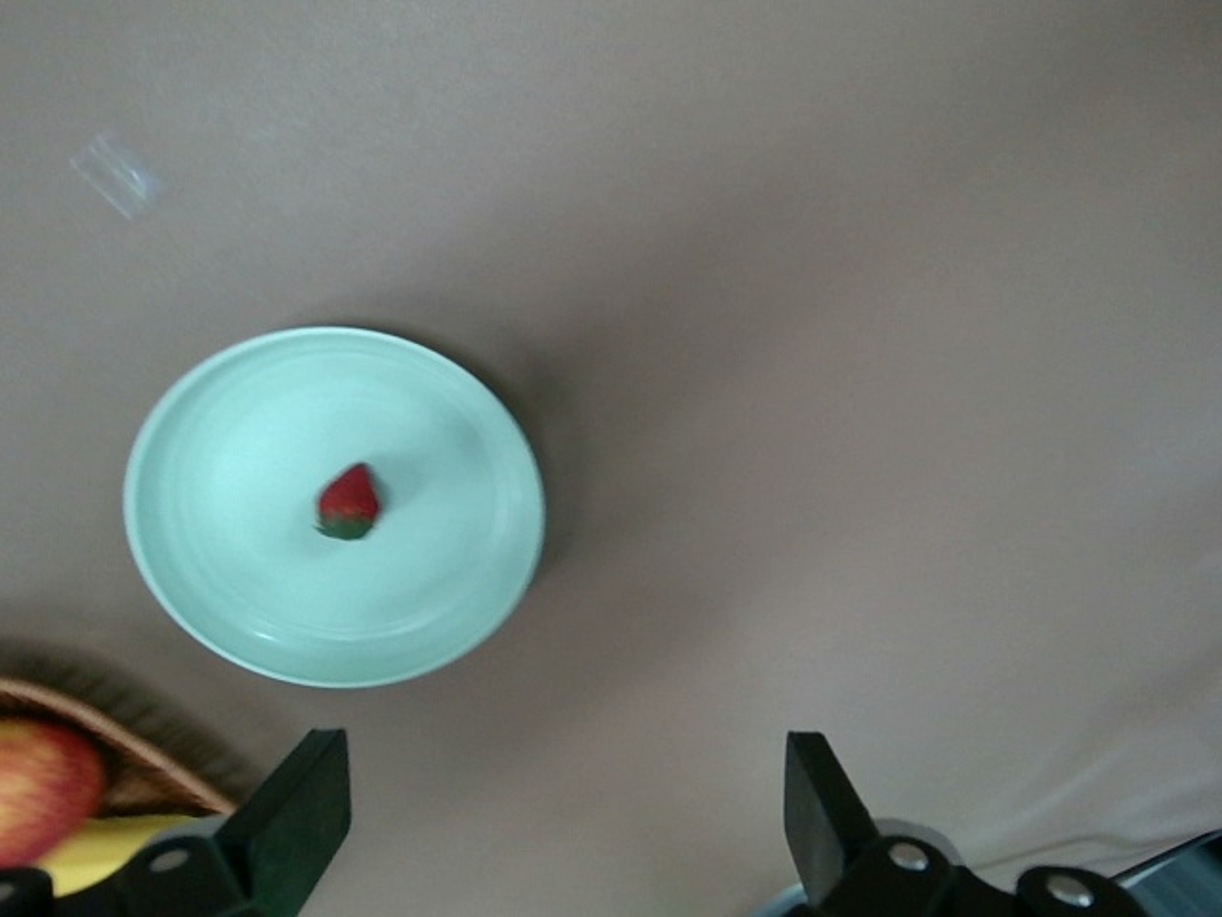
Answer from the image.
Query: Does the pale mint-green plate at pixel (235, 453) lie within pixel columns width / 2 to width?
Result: No
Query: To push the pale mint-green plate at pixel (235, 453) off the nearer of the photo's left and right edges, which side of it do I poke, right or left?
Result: Right
